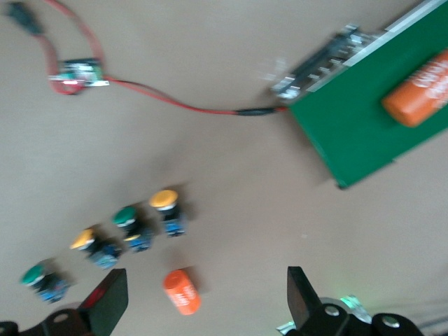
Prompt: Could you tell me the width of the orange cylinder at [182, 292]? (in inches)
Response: 2.0 in.

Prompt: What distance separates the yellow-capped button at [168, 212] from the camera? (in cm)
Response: 43.8 cm.

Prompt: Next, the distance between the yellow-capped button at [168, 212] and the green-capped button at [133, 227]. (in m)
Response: 0.075 m.

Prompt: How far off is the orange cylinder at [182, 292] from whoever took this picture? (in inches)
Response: 20.1 in.

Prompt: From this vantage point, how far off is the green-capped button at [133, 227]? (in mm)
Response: 462 mm.

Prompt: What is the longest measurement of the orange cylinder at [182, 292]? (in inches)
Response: 3.7 in.

